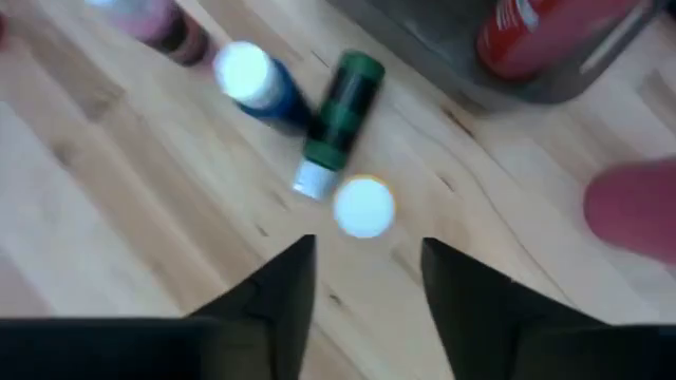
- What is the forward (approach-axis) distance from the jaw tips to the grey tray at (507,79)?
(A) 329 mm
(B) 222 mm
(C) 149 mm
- C
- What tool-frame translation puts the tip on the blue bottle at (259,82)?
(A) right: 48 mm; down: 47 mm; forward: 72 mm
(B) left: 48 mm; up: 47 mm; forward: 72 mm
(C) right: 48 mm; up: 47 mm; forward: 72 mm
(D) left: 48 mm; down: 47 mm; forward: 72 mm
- B
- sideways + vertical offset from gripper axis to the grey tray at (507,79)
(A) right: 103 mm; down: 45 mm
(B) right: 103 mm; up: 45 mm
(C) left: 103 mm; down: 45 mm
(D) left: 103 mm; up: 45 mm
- B
